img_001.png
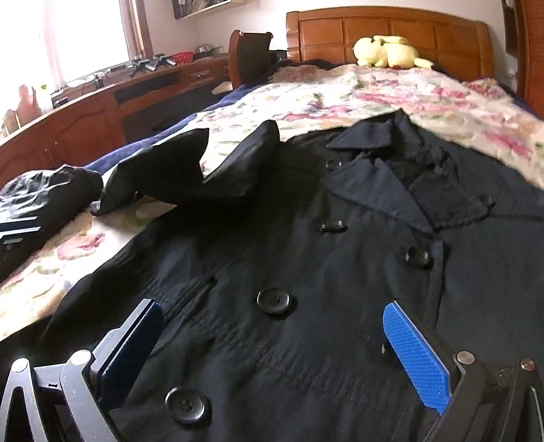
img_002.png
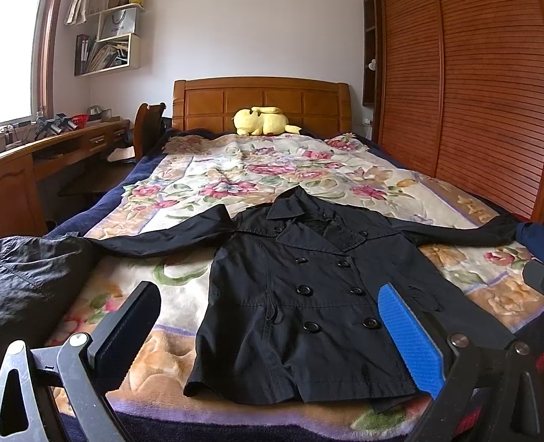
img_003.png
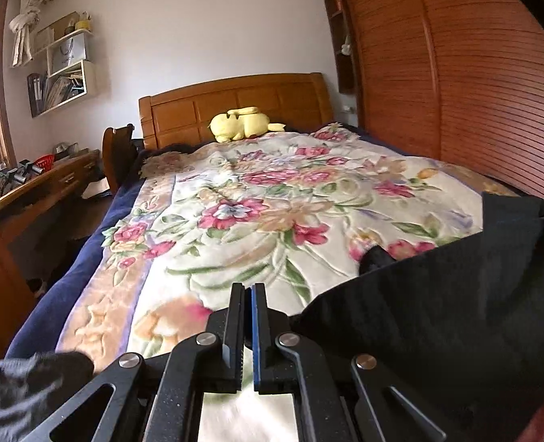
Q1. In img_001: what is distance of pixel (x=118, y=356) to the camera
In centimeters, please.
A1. ~7.0 centimeters.

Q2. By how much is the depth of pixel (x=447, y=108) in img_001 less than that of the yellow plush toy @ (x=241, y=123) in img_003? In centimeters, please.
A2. 79.1 centimeters.

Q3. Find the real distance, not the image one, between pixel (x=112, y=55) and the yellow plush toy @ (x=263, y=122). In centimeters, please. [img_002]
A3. ~134.7 centimeters.

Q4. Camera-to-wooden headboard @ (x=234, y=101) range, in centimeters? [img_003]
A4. ~162.4 centimeters.

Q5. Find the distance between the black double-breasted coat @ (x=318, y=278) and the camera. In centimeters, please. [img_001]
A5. ~22.4 centimeters.

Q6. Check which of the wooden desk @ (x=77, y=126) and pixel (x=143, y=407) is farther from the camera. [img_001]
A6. The wooden desk @ (x=77, y=126).

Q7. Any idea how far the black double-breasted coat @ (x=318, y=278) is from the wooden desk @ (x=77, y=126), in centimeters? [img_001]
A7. ~120.2 centimeters.

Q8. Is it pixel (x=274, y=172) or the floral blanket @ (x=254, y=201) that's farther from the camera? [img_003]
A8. Pixel (x=274, y=172).

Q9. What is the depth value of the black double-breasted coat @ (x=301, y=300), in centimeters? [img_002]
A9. ~39.8 centimeters.

